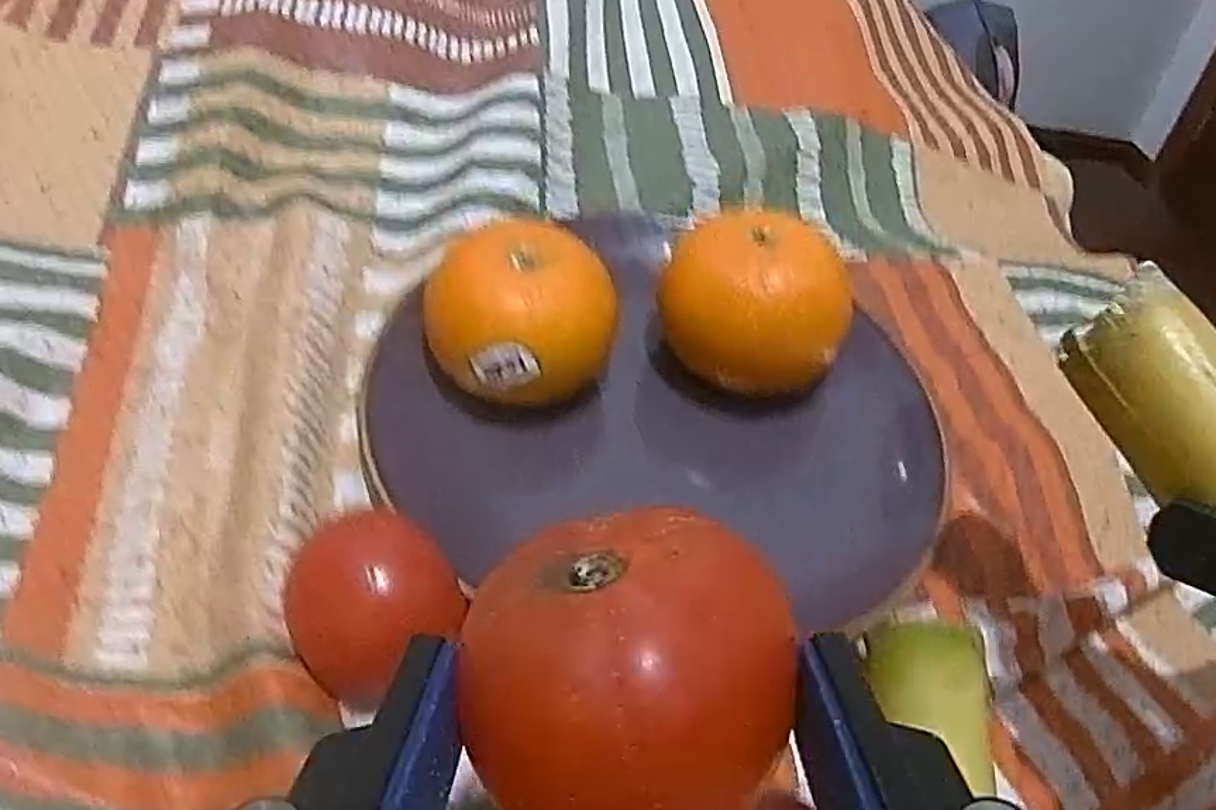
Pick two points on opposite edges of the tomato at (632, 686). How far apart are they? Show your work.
Actual size: about 4.4 cm
Opposite edges: (458, 686), (795, 686)
Size in pixels = 795 - 458 = 337 px
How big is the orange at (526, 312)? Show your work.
Actual size: about 6.0 cm
Opposite edges: (423, 312), (616, 312)
Size in pixels = 616 - 423 = 193 px
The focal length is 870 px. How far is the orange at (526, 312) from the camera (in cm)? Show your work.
Depth = focal length * actual size / size in pixels = 870 * 6.0 / 193 = 27.0 cm
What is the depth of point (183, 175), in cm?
31.5
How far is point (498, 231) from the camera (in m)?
0.270
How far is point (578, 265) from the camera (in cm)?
27.0
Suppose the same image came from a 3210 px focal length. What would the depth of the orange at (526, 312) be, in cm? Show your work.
Depth = focal length * actual size / size in pixels = 3210 * 6.0 / 193 = 99.8 cm
